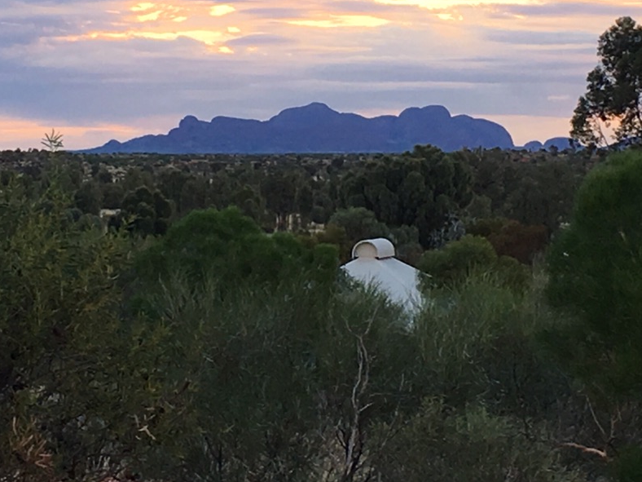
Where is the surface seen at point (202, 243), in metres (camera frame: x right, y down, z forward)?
(-1.53, 0.03, 16.86)

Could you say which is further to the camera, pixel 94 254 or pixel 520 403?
pixel 520 403

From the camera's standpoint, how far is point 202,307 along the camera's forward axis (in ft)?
40.6

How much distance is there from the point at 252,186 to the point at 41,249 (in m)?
50.5

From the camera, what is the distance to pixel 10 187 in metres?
6.45

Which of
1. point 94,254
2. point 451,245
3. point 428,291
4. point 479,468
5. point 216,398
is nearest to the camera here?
point 94,254

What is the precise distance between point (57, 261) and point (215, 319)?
5.91 metres

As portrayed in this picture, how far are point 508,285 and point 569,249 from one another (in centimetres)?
1037

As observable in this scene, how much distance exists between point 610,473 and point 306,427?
3130mm

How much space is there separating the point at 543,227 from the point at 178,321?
96.1 feet

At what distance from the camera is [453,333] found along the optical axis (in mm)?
12293

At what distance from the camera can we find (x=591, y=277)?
7.99 m

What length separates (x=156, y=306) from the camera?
540 inches

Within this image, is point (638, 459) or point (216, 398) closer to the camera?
point (638, 459)

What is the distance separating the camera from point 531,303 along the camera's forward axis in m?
13.7

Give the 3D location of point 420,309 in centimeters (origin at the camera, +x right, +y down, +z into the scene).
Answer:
(97, 66, 1305)

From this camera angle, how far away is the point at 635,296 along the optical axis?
7.34 m

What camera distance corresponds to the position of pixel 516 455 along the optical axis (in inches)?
373

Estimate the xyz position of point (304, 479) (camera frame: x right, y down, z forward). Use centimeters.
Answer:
(-15, 201, 1132)

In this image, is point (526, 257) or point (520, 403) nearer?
point (520, 403)

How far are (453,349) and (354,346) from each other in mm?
1132

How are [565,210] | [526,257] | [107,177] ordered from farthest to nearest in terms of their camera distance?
[107,177] → [565,210] → [526,257]

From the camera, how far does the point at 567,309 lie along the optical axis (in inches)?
330
